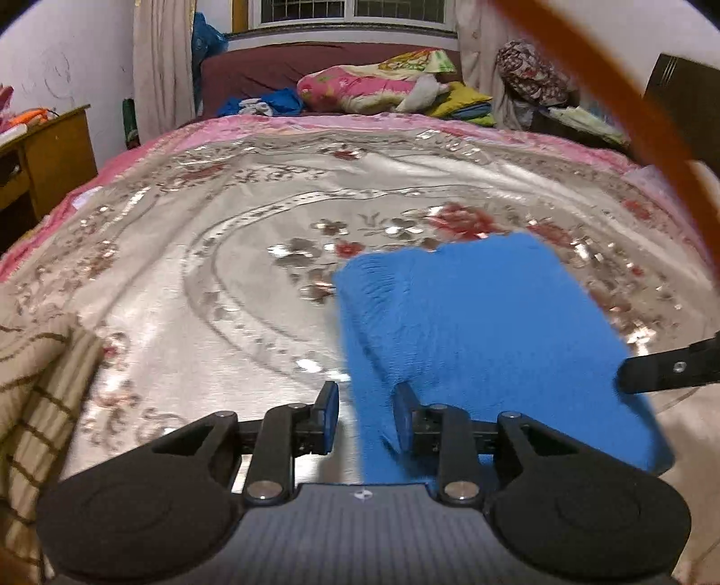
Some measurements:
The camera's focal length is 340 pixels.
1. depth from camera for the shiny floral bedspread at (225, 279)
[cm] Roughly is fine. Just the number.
27
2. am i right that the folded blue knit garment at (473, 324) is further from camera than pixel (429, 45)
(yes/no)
No
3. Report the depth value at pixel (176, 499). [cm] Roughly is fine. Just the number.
5
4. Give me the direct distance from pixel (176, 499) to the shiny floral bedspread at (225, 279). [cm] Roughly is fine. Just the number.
25
